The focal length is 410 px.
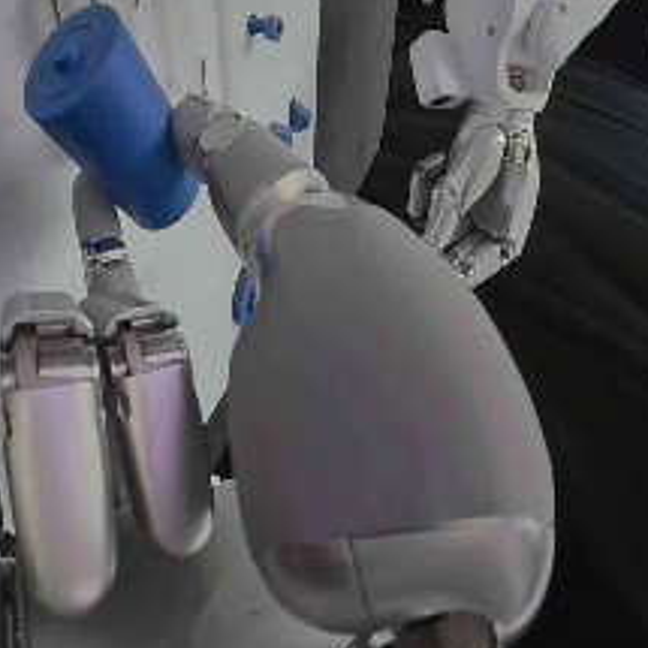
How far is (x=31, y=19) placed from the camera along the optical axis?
3.84 inches

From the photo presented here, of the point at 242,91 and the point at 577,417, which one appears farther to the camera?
the point at 577,417

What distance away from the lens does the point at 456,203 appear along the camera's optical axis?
329 millimetres

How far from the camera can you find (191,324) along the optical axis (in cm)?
28.9

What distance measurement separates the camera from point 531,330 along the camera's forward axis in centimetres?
100.2

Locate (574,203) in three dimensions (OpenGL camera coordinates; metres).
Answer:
(0.899, 0.301, -1.301)

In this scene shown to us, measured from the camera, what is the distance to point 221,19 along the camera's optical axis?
0.649ft

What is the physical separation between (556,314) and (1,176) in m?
1.19

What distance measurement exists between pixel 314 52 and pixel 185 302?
8.77 inches

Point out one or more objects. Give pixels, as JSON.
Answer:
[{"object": "blue cylinder", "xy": [113, 125]}]

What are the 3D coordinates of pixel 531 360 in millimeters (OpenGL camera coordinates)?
(513, -81, -957)

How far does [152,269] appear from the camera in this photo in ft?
0.72

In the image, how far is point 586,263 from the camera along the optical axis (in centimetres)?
114.9

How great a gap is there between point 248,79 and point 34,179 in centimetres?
16.2

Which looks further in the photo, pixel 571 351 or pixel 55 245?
pixel 571 351

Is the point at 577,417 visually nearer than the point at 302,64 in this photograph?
No

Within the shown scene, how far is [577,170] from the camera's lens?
4.617ft

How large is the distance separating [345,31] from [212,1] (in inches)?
10.65
